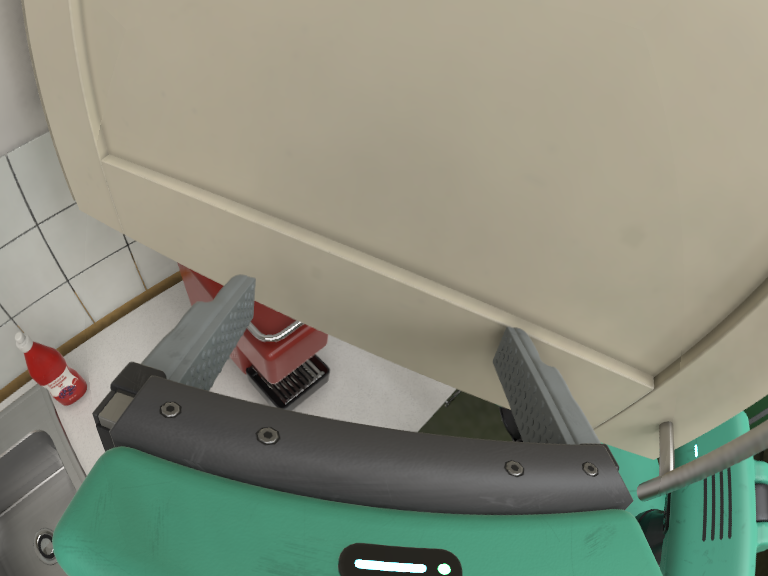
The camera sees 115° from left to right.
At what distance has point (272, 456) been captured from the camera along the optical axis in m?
0.062

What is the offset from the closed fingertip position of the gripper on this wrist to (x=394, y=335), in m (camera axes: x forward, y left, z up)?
(0.040, -0.007, -0.011)

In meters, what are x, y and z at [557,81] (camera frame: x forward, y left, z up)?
(0.097, -0.053, 0.063)

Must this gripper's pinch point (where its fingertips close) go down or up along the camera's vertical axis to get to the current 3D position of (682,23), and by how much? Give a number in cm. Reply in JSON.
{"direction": "up", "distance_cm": 9.1}

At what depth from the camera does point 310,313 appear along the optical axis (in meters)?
0.219

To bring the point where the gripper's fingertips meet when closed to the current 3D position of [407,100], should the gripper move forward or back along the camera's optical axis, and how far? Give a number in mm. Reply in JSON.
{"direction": "back", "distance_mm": 44}

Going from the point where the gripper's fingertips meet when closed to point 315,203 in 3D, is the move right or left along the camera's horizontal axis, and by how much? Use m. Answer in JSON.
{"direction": "left", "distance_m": 0.029}

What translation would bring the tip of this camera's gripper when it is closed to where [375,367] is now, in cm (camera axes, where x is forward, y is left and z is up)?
(62.8, 1.6, -15.2)

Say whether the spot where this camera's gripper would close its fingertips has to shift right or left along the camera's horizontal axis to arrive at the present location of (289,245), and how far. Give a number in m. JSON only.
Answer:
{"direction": "left", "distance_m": 0.045}

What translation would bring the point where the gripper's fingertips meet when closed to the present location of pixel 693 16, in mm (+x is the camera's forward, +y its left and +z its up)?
(-101, -90, 92)

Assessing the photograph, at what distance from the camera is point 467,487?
0.065m

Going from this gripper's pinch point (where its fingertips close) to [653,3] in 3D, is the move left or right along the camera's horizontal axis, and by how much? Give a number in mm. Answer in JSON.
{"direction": "right", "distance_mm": 78}

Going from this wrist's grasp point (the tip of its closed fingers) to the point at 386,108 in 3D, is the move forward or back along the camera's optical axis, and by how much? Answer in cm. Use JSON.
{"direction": "back", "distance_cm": 3.9}

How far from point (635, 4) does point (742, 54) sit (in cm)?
3.8

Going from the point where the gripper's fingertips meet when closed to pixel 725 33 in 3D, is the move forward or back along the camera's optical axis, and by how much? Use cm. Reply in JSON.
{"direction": "back", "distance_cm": 10.3}

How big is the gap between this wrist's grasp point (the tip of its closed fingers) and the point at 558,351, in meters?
0.086

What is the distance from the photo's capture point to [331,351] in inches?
31.35

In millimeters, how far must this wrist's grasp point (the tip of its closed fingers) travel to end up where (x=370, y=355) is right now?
657
